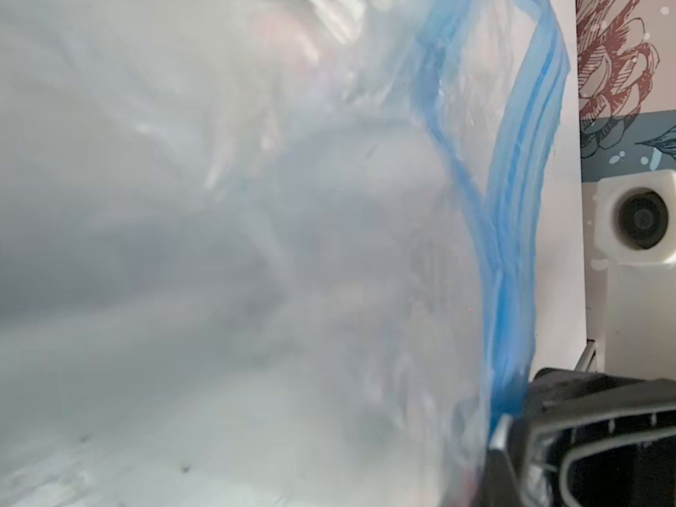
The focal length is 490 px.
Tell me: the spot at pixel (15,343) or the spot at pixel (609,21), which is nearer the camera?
The spot at pixel (15,343)
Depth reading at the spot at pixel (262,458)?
5.9 inches
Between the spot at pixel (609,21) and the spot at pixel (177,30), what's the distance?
26.9 inches
